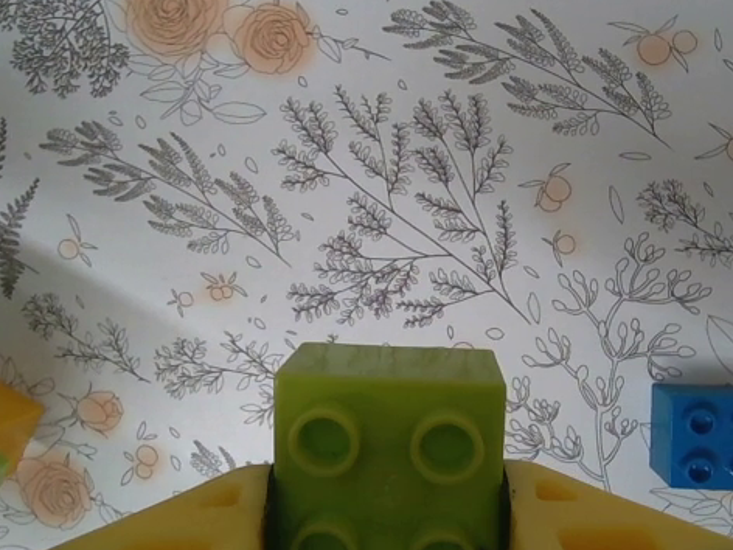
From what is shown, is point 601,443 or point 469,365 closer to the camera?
point 469,365

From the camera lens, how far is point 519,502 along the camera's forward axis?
0.078 m

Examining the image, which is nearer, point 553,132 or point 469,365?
point 469,365

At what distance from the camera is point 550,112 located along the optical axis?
0.718 ft

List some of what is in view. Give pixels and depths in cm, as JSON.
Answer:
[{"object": "blue brick", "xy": [710, 437], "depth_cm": 19.7}, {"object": "held lime brick", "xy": [389, 477], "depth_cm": 8.1}]

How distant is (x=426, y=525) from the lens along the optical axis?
8.1 cm

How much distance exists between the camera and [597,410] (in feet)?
0.726

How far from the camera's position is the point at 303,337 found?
23.2cm

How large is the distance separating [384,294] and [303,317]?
0.032 m

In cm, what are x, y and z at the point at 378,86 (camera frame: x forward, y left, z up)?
(22.5, -0.4, 7.1)

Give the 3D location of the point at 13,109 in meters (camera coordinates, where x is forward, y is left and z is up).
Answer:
(0.242, 0.141, 0.066)

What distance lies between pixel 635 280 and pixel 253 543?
183mm

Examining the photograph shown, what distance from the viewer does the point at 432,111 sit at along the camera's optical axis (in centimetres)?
22.4

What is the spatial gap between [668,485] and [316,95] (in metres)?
0.186

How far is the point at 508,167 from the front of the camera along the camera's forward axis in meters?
0.221

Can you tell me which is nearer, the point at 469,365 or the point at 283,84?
the point at 469,365

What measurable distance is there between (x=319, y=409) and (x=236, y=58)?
18.6 centimetres

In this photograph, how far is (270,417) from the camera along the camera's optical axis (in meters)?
0.235
